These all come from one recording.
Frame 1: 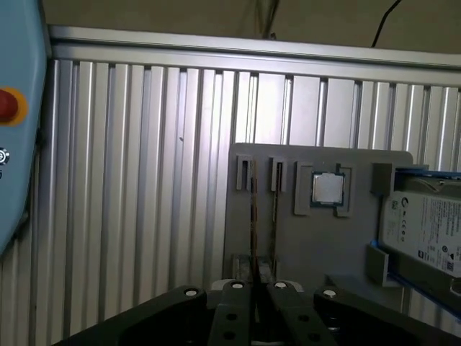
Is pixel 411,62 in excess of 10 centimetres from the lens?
Yes.

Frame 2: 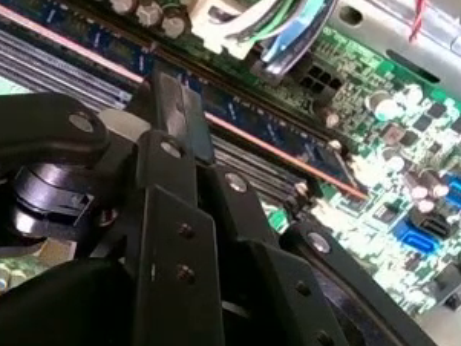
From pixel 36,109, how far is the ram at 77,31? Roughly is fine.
Approximately 7 centimetres.

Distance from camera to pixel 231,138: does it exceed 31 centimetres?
No.

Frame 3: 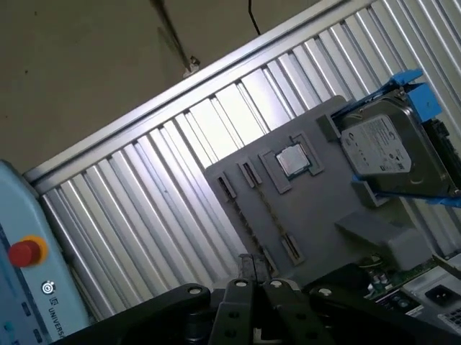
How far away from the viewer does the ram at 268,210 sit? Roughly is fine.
Approximately 37 centimetres.

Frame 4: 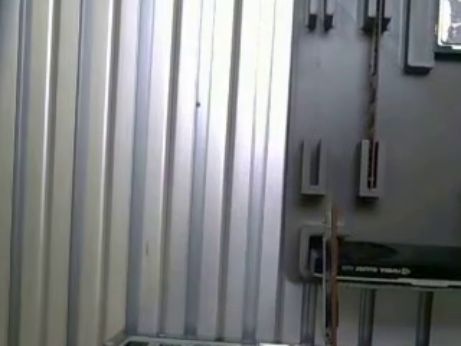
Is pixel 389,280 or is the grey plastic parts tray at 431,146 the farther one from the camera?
The grey plastic parts tray at 431,146.

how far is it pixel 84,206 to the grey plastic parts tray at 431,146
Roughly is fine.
Approximately 23 centimetres.

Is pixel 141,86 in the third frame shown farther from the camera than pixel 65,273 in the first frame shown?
Yes.

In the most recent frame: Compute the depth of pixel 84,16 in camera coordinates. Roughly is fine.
Approximately 40 centimetres.

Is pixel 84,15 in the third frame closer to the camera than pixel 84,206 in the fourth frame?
No.

